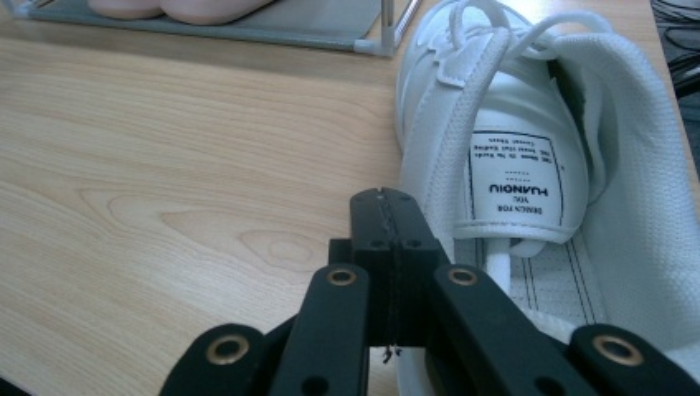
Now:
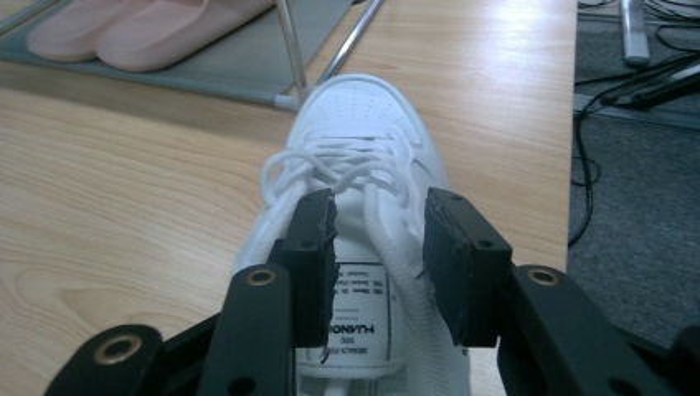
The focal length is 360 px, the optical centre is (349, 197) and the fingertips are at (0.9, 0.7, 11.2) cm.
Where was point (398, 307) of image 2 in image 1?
[569, 176]
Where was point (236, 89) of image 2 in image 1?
[310, 36]
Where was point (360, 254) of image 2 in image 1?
[523, 126]
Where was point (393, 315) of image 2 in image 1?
[564, 184]
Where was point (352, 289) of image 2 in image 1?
[520, 155]
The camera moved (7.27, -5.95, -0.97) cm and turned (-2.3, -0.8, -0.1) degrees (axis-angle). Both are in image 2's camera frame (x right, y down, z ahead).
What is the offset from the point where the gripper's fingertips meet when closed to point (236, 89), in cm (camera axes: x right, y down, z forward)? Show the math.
Same point in image 1: (310, 36)
Lens distortion: small
Without the rotation = (310, 36) rotated by (2.3, 0.8, 0.1) degrees = (315, 19)
Shift in x = 315 - 236 = 79 px
Pixels from centre = 315 - 349 = -34 px
Depth = (focal length × move right - pixels from centre × move ahead) / shift = (360 × 7.27 - (-34) × (-0.97)) / 79 = (2617.2 - 32.98) / 79 = 2584.22 / 79 = 32.7 cm
Right of the camera = (x - centre x) × depth / focal length = (236 - 349) × 32.7 / 360 = -10.3 cm
Down from the camera = (y - centre y) × depth / focal length = (89 - 197) × 32.7 / 360 = -9.8 cm
Offset = (right, down, depth) - fingertips = (-10.3, -9.8, 32.7) - (0.9, 0.7, 11.2) = (-11.2, -10.5, 21.5) cm
Between the fingers? no
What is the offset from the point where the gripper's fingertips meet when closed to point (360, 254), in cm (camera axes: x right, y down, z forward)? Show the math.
Same point in image 1: (523, 126)
Lens distortion: small
Without the rotation = (523, 126) rotated by (2.3, 0.8, 0.1) degrees = (531, 111)
Shift in x = 531 - 360 = 171 px
Pixels from centre = 531 - 349 = 182 px
Depth = (focal length × move right - pixels from centre × move ahead) / shift = (360 × 7.27 - 182 × (-0.97)) / 171 = (2617.2 - (-176.54)) / 171 = 2793.74 / 171 = 16.3 cm
Right of the camera = (x - centre x) × depth / focal length = (360 - 349) × 16.3 / 360 = 0.5 cm
Down from the camera = (y - centre y) × depth / focal length = (254 - 197) × 16.3 / 360 = 2.6 cm
Offset = (right, down, depth) - fingertips = (0.5, 2.6, 16.3) - (0.9, 0.7, 11.2) = (-0.4, 1.9, 5.1) cm
Between the fingers? no
